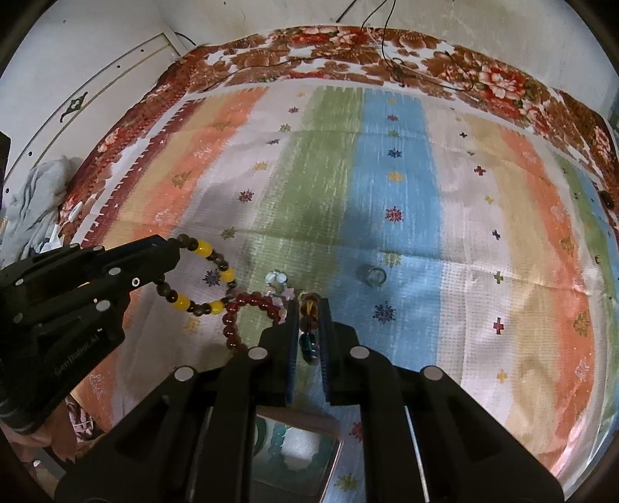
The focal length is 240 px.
Between the point at <278, 382> and the open box at <298, 453>, the one that comes first in depth is the point at <278, 382>.
The distance from the camera to the point at <142, 305> comes out to 23.6 cm.
Measured from the camera, the point at <265, 415> is 12.8 cm away.
The camera depth at the point at <457, 257> is 23.2 cm.
The camera sees the point at <286, 91> at a depth of 44.3 cm.
Relative to the camera, the point at <240, 281> sits at a depth of 24.8 cm.
The camera depth at the point at <418, 434> is 5.1 cm.
